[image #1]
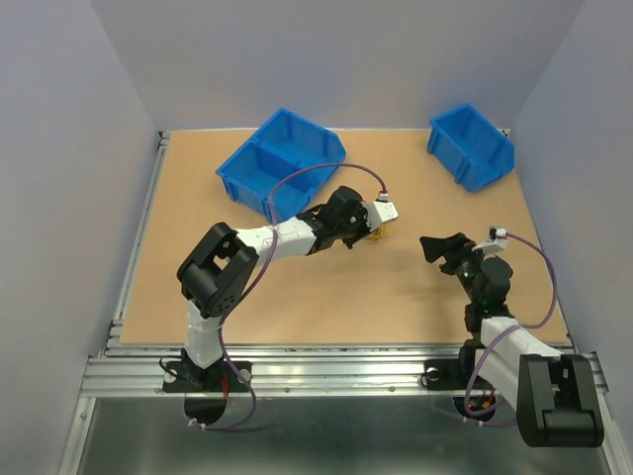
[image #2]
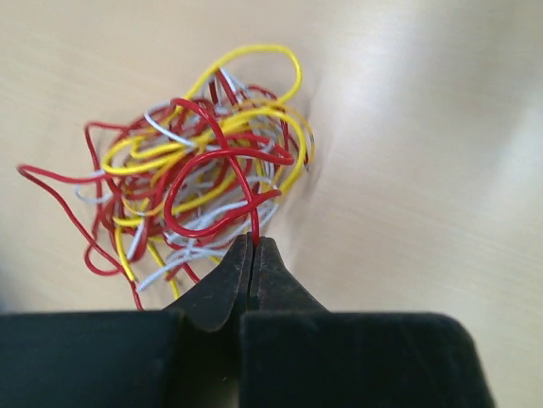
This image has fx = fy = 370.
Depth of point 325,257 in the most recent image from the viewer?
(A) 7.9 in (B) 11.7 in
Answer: A
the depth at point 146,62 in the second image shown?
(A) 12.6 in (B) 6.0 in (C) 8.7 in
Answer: C
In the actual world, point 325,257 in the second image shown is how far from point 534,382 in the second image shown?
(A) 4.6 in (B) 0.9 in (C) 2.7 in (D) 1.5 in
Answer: A
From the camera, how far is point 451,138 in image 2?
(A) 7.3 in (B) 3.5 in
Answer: A
